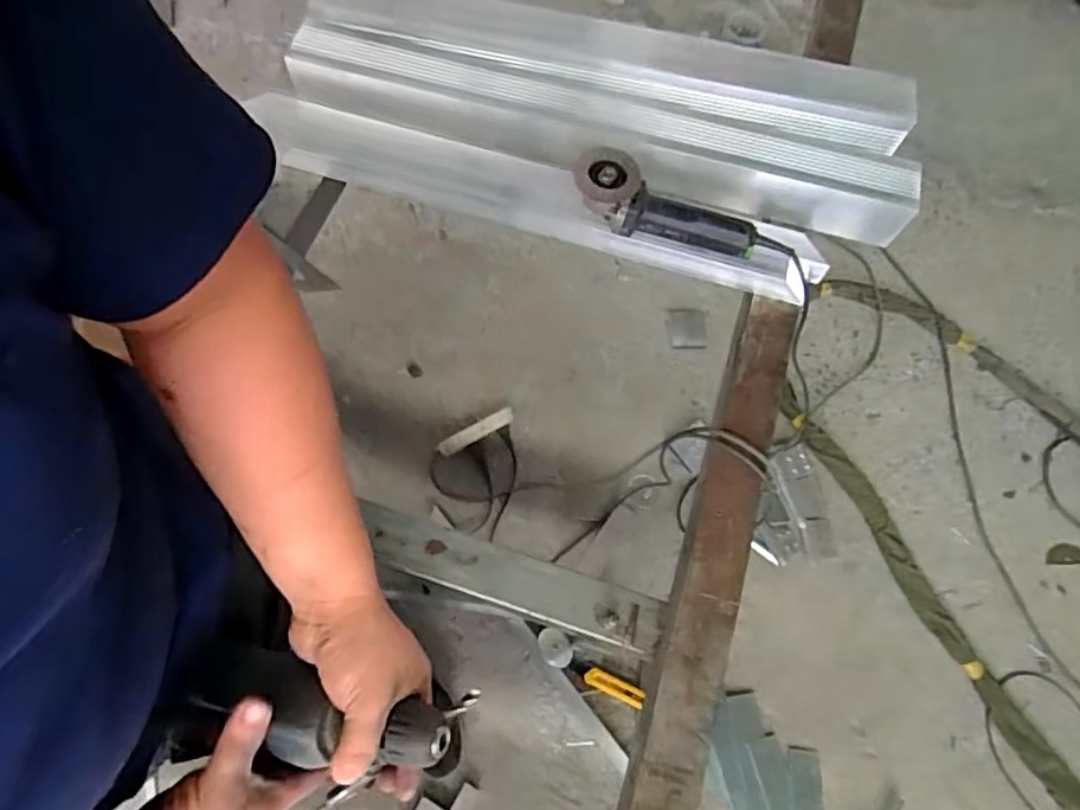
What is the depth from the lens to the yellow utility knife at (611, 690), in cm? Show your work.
Edges: (585, 673), (643, 702)
Actual size across the line of sight ~ 12.2 cm
Size in the image = sqrt((643 - 585)**2 + (702 - 673)**2) = 65 px
Focal length ~ 660 px
Distance = focal length * actual size / size in the image = 660 * 12.2 / 65 = 123.9 cm
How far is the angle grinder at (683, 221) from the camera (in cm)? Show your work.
Edges: (593, 149), (792, 257)
Actual size across the line of sight ~ 34.9 cm
Size in the image = sqrt((792 - 593)**2 + (257 - 149)**2) = 226 px
Distance = focal length * actual size / size in the image = 660 * 34.9 / 226 = 101.9 cm
